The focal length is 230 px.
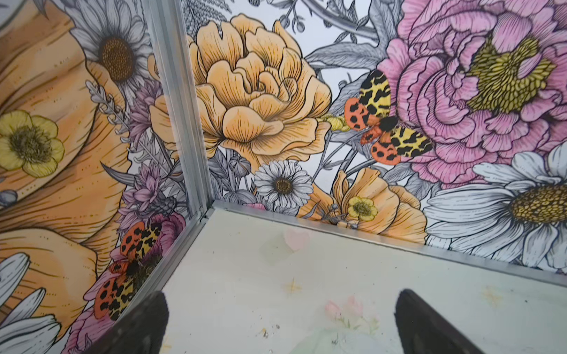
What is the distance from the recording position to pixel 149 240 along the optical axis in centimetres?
43.2

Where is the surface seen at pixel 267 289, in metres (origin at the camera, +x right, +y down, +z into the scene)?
(-0.027, 0.172, 0.389)

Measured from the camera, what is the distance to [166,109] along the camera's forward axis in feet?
1.361

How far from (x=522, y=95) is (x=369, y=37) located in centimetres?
21.8

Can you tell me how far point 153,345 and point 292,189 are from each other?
1.390ft

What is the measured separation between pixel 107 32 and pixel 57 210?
211mm

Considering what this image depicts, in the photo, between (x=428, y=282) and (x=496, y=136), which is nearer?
(x=496, y=136)

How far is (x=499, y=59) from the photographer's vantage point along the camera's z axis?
0.989ft

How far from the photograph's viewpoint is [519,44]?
0.948 feet

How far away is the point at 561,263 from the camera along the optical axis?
438 millimetres

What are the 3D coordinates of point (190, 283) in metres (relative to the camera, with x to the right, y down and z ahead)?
(-0.154, 0.164, 0.391)

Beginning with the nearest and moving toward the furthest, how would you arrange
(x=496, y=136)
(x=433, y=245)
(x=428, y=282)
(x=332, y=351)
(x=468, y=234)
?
(x=332, y=351) < (x=496, y=136) < (x=428, y=282) < (x=468, y=234) < (x=433, y=245)

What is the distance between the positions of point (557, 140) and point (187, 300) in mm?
584

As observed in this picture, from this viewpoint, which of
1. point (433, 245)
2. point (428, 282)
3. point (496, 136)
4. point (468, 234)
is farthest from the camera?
point (433, 245)

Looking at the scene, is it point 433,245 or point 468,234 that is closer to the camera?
point 468,234

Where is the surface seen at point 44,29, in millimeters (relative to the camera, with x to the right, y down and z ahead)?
(-238, -137, 230)

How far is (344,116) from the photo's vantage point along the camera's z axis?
1.283ft

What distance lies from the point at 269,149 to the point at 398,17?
0.281 metres

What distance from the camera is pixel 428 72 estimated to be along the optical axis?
0.328 m

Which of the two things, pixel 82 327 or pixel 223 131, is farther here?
pixel 223 131

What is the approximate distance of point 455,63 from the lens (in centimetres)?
31.5

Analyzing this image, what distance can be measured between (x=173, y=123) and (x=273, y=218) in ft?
0.879

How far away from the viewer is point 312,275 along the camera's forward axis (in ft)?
1.347
